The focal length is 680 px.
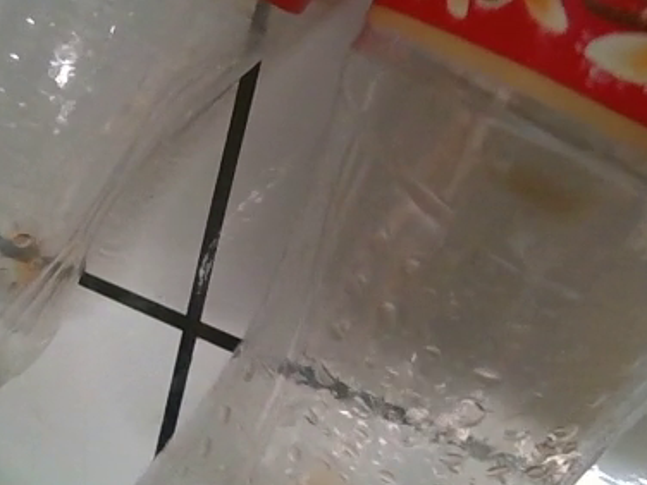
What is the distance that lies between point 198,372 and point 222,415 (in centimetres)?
1.2

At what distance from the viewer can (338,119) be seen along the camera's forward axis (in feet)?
0.450

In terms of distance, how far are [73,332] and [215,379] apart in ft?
0.140

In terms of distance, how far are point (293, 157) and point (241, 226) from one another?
1.9 cm

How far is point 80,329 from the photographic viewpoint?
6.60 inches

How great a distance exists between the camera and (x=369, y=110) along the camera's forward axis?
0.436 feet

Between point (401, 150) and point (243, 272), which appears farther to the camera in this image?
point (243, 272)

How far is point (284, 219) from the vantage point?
144 millimetres

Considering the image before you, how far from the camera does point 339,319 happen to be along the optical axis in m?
0.138

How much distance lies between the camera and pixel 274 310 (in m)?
0.146

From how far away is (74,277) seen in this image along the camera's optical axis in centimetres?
16.6

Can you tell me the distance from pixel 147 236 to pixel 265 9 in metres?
0.057

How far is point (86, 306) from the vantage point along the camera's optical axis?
16.6cm

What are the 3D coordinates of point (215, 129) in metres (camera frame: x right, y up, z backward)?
(-0.023, 0.024, -0.147)

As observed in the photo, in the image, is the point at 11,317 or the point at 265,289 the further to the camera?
the point at 11,317

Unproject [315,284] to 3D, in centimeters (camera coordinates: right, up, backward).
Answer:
(-0.2, -0.9, -14.2)

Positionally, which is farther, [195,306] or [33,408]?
[33,408]
